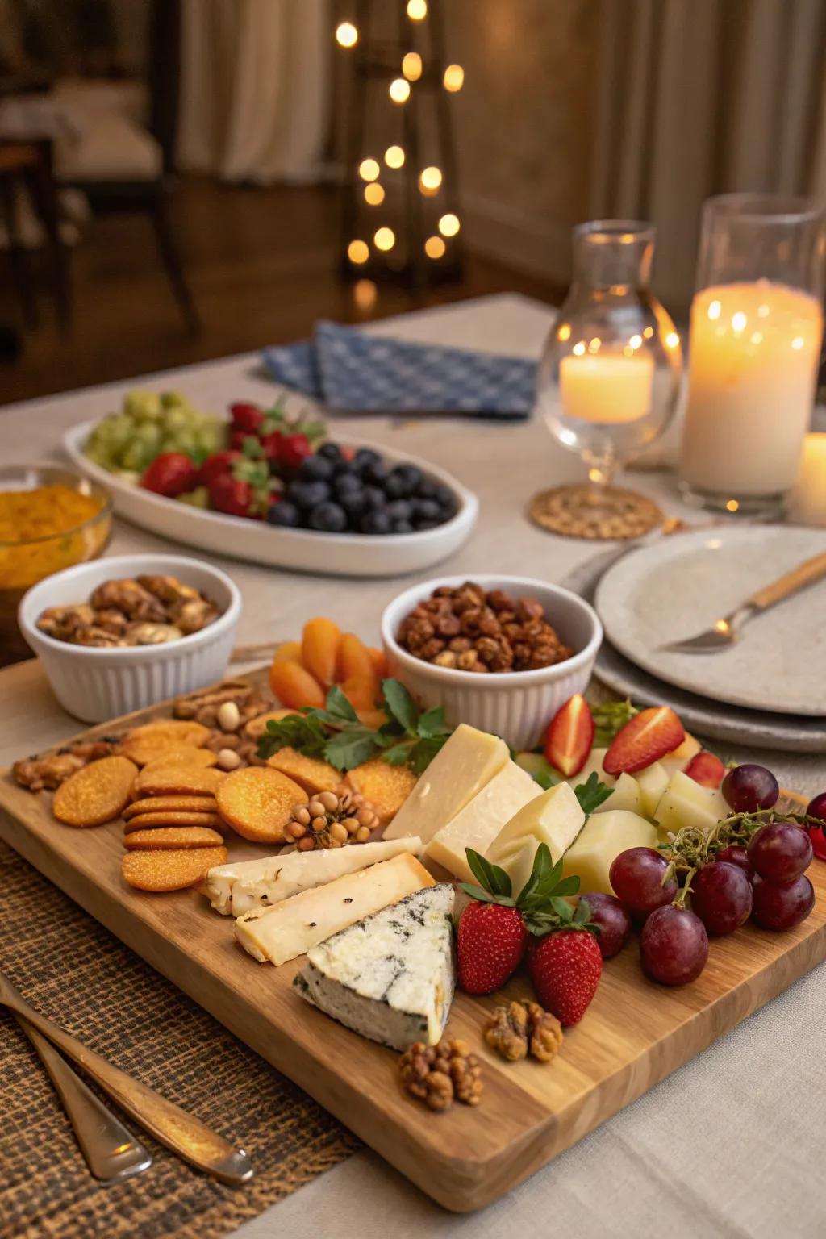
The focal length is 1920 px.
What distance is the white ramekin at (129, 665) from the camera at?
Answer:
About 0.970 m from the camera.
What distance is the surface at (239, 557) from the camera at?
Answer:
About 1.160 m from the camera.
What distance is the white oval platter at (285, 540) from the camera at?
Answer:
About 1.130 m from the camera.
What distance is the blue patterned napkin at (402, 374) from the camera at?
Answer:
About 1.425 m from the camera.
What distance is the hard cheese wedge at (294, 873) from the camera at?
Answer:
About 0.824 m from the camera.
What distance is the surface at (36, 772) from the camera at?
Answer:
About 0.915 m from the camera.
